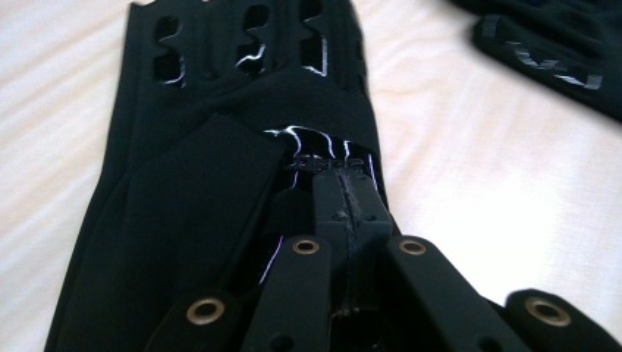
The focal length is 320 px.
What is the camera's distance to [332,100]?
12.0cm

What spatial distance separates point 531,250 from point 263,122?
112 millimetres

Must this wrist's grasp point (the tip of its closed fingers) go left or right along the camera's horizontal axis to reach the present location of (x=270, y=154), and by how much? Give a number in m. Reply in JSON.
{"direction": "left", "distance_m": 0.023}

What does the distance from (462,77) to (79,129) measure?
166 millimetres

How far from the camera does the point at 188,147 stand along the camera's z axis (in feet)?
0.337

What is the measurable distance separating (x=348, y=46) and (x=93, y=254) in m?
0.122

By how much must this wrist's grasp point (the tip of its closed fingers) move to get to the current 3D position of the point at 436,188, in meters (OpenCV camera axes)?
(0.040, -0.003, 0.013)

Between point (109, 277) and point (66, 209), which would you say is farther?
point (66, 209)

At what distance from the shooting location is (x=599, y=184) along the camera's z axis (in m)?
0.134

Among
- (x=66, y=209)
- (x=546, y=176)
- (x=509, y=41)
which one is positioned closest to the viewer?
(x=66, y=209)

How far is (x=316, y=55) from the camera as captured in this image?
0.133 meters

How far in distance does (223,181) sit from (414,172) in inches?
2.95

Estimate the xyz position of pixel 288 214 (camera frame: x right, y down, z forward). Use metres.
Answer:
(-0.007, 0.012, 0.096)

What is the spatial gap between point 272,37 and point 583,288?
0.156m

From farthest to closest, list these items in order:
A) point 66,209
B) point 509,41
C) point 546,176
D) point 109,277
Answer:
point 509,41
point 546,176
point 66,209
point 109,277

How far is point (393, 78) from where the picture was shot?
0.475 feet

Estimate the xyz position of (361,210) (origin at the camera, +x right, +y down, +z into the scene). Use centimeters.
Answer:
(1.3, 0.9, 8.3)

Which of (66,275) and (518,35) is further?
(518,35)

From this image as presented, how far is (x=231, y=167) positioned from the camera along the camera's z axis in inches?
3.94

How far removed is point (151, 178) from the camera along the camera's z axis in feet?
0.314

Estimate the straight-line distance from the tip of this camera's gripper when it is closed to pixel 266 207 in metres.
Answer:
0.029

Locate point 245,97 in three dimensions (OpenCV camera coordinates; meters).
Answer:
(-0.024, -0.029, 0.117)

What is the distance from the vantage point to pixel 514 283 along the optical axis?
11.6 centimetres

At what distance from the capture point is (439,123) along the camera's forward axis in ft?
0.453

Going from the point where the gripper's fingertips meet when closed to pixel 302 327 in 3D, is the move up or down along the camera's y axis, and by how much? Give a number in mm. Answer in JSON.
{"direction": "down", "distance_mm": 16}

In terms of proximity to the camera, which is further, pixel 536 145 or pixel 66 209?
pixel 536 145

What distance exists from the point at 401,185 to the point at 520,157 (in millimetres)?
56
